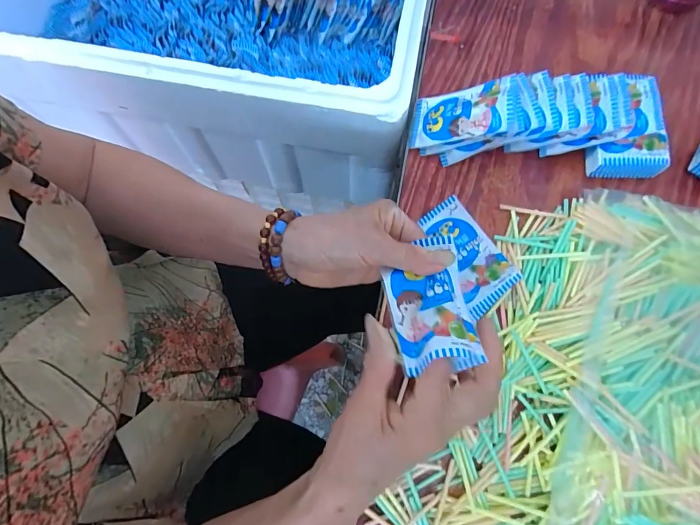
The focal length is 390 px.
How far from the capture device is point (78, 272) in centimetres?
24.2

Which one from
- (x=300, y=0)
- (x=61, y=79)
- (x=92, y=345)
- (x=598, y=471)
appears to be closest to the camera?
(x=92, y=345)

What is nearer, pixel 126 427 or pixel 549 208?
pixel 126 427

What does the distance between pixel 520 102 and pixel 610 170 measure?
11.8cm

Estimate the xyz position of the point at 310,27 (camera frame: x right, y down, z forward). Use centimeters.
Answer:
(-5.9, -35.1, 57.9)

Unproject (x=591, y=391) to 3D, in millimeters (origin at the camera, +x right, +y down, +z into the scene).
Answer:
(203, 108, 326)

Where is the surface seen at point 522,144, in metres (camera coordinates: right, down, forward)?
(0.180, -0.124, 0.406)

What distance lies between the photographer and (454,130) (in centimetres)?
39.7

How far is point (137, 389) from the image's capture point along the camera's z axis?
0.325 metres

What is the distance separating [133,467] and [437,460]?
0.256m

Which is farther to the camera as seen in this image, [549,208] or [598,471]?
[549,208]

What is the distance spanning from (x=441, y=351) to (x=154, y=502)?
12.17 inches

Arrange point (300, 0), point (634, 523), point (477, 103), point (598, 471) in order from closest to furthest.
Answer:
point (634, 523)
point (598, 471)
point (477, 103)
point (300, 0)

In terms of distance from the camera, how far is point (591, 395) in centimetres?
32.5

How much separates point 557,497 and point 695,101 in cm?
43.8

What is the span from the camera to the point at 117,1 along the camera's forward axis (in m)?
0.596

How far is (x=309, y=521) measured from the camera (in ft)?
0.827

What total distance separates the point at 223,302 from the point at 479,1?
18.64 inches

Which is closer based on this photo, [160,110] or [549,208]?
[549,208]

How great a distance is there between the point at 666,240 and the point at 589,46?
25.3cm

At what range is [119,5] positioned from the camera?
0.597m

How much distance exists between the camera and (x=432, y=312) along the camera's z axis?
10.26 inches

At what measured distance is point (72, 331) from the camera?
0.770 ft
